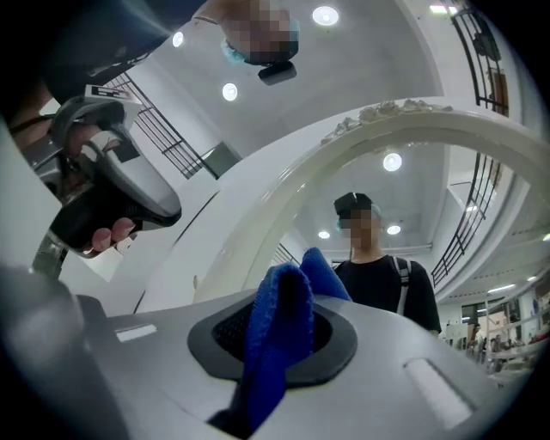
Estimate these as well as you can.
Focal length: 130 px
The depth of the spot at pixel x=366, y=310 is 61 mm.
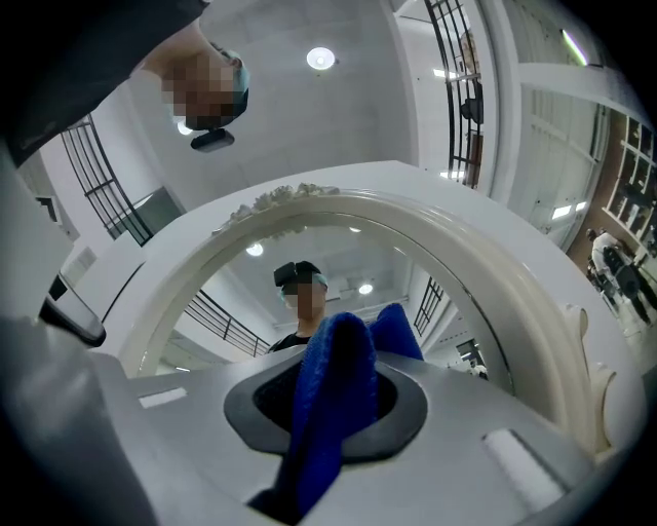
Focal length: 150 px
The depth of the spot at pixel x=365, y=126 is 2862 mm.
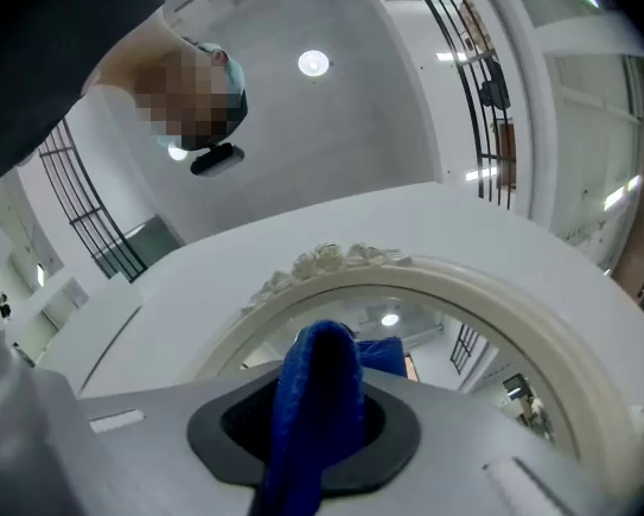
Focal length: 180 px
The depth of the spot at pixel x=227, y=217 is 3927 mm.
